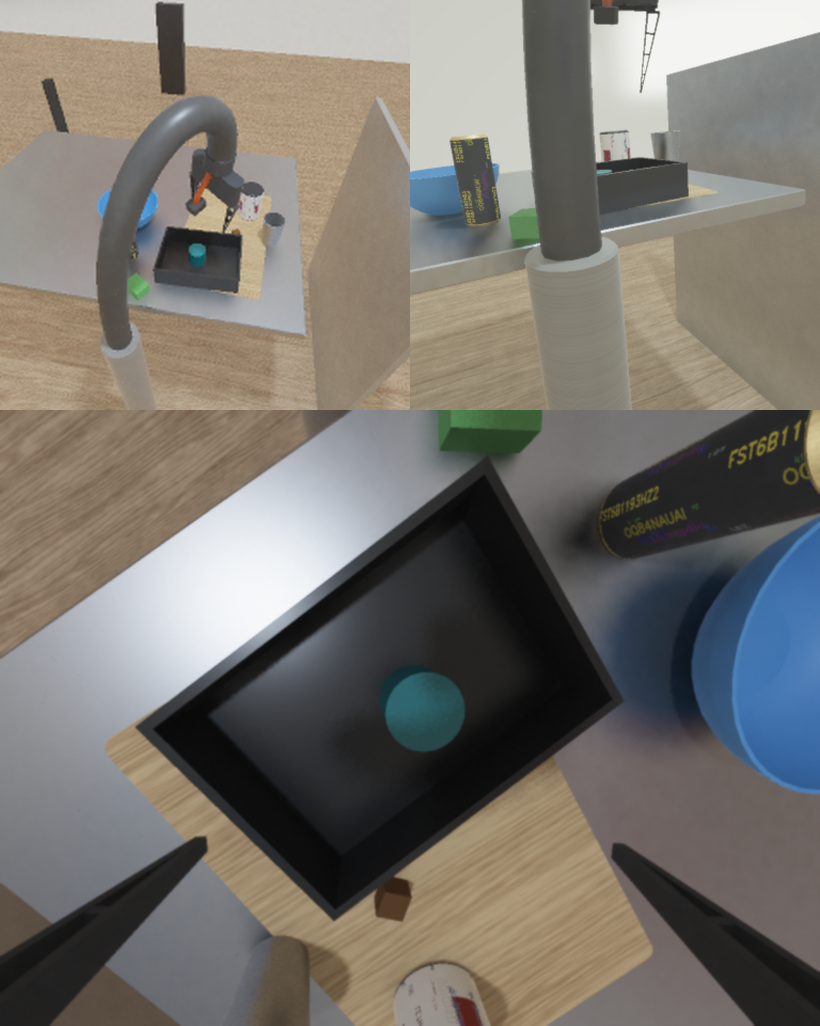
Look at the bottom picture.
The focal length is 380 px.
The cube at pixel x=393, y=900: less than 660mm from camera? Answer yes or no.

Yes.

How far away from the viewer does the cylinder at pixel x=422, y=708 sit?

~228mm.

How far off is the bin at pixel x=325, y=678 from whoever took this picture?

~262mm.

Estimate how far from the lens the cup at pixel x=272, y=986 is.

~255mm.

